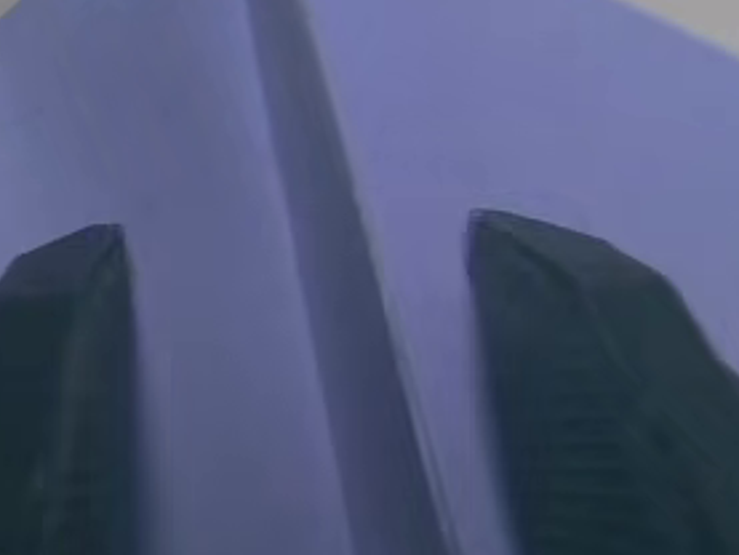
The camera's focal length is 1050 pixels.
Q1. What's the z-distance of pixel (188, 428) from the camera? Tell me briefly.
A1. Around 97mm.

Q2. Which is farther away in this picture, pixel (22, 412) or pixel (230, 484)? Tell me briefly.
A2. Pixel (230, 484), by depth.

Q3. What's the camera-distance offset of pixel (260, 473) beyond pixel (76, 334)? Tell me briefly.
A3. Close to 24mm.

